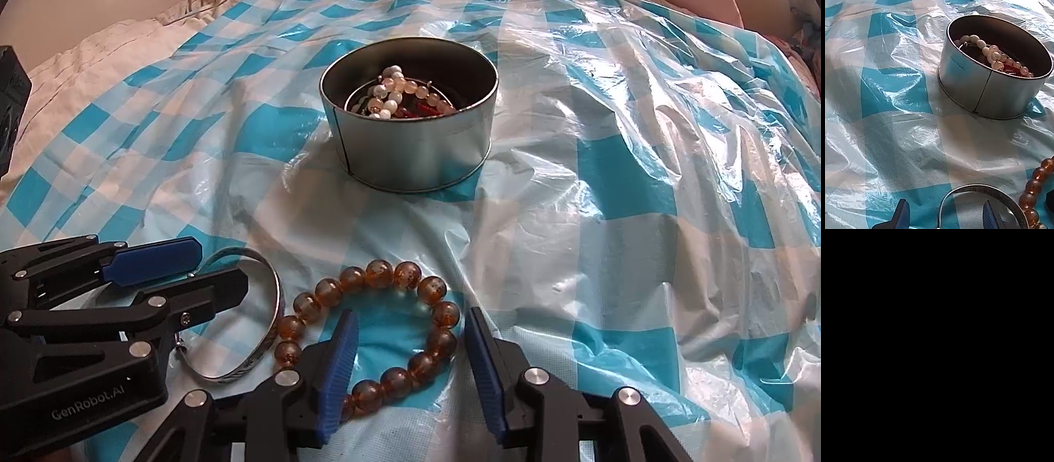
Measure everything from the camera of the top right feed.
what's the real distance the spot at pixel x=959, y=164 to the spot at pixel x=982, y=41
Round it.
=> Measured point to point, the spot at pixel x=959, y=164 and the spot at pixel x=982, y=41 are 5 inches apart.
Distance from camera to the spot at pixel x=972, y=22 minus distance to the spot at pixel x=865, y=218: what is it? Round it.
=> Subtracting the depth of the spot at pixel x=865, y=218 from that of the spot at pixel x=972, y=22 gives 4 inches.
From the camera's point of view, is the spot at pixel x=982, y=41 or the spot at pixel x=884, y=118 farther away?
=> Given the spot at pixel x=884, y=118 and the spot at pixel x=982, y=41, the farther one from the lens is the spot at pixel x=982, y=41.
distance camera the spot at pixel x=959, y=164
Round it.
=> From the lens, the spot at pixel x=959, y=164 is about 6 inches away.
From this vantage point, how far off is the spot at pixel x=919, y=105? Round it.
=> The depth of the spot at pixel x=919, y=105 is 7 inches.
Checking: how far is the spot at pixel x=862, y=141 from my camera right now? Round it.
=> The z-distance from the camera to the spot at pixel x=862, y=141 is 6 inches.
